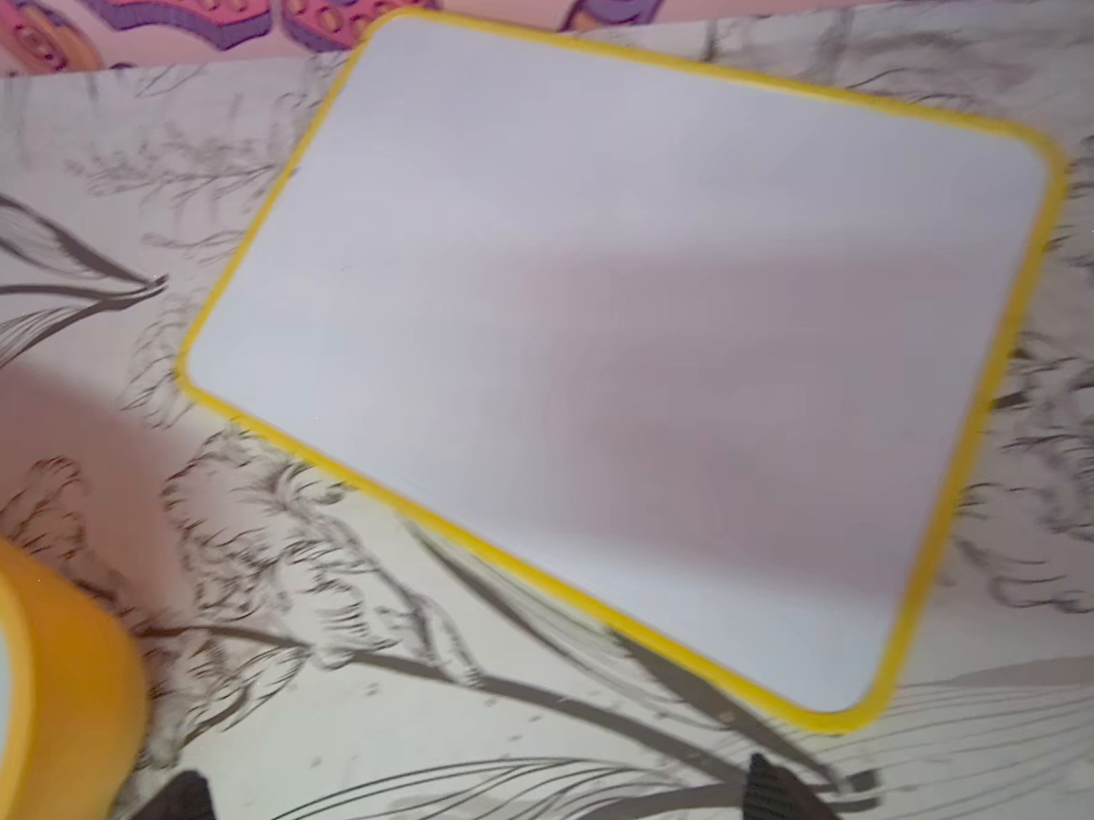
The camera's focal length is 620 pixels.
The physical length of the whiteboard located at [617, 300] comes to roughly 29.7 cm.
To fit around the whiteboard located at [617, 300], the fingers should spread 21.2 cm.
